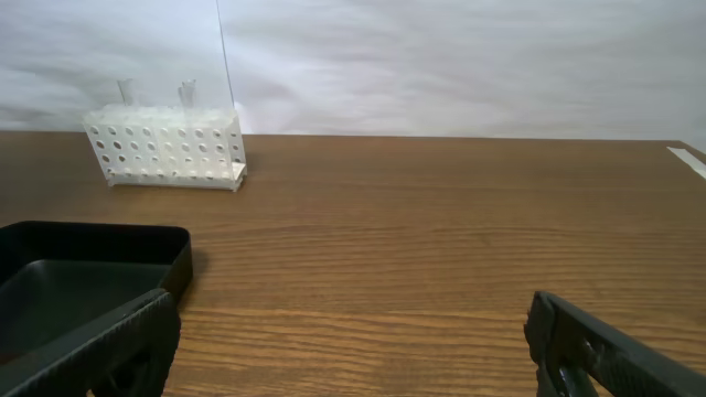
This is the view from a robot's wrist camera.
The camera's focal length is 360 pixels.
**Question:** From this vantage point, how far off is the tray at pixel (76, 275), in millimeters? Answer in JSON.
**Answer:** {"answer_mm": 336}

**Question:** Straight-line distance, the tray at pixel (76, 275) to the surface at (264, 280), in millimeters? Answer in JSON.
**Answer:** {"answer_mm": 178}

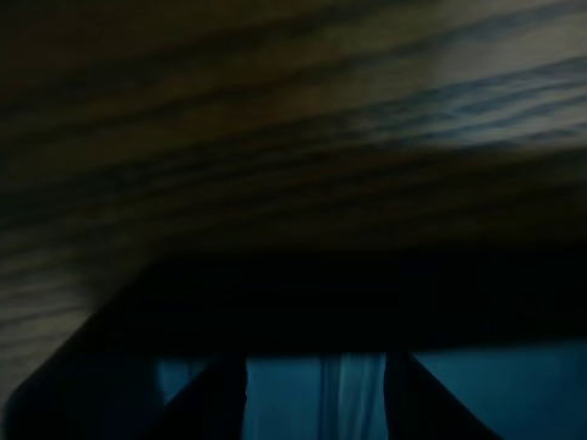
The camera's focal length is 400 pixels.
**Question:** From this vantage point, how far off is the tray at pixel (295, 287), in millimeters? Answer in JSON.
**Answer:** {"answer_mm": 95}

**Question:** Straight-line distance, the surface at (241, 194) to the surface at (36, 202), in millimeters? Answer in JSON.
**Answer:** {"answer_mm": 50}

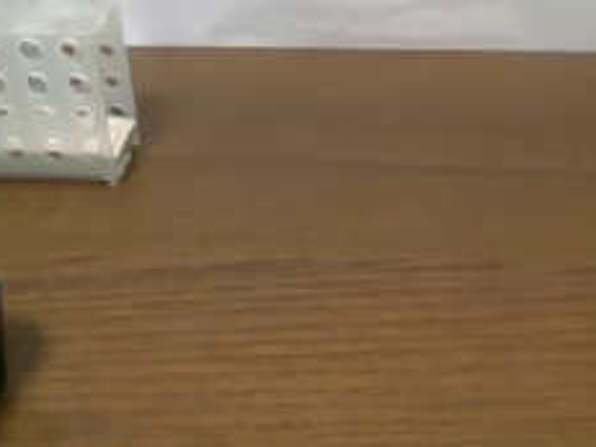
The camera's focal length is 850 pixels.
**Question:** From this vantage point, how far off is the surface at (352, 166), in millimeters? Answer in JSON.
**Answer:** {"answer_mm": 477}

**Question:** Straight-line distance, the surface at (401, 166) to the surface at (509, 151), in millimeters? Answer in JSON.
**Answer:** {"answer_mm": 67}

